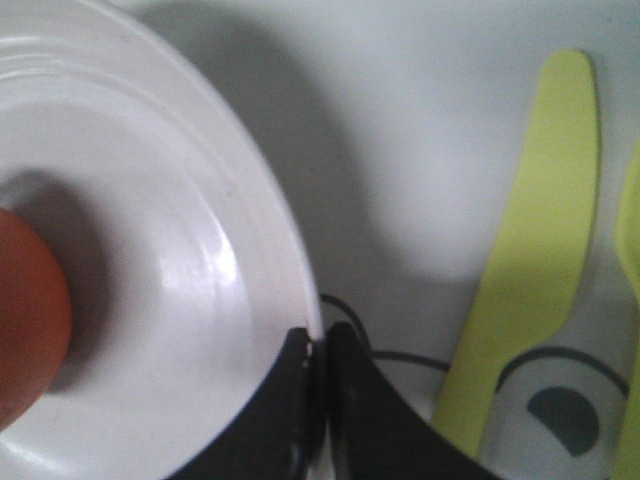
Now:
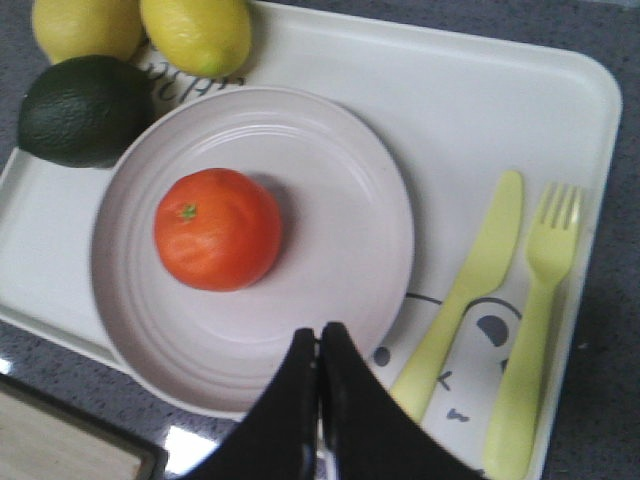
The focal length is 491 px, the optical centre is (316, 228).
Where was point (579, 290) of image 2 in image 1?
out of view
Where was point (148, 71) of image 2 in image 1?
out of view
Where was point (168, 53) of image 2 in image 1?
out of view
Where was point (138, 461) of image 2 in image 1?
out of view
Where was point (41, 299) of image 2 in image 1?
out of view
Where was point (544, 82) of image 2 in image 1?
out of view
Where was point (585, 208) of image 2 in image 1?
out of view
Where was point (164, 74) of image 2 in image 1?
out of view
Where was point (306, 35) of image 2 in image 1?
out of view
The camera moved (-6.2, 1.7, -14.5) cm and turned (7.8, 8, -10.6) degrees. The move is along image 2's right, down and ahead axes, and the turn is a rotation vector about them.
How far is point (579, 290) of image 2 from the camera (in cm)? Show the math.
Same point in image 1: out of view, so can't triangulate
Depth ≈ 25.4 cm
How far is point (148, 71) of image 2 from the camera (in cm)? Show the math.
Same point in image 1: out of view, so can't triangulate
Depth ≈ 35.7 cm
